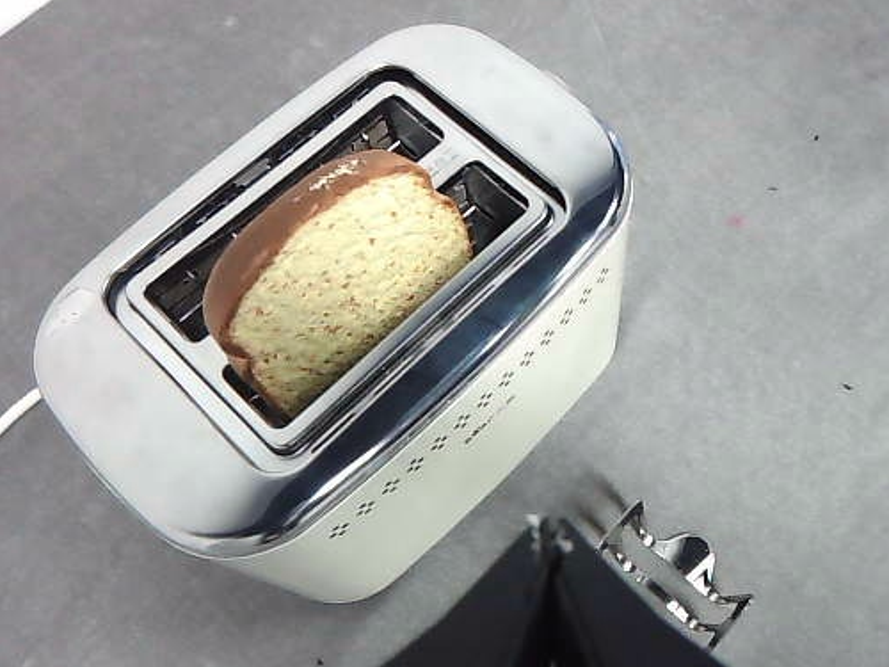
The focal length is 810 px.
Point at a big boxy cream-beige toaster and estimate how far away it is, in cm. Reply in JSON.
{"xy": [484, 401], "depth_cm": 35.0}
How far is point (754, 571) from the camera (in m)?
0.46
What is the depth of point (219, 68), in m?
0.60
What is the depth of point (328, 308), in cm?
31.0
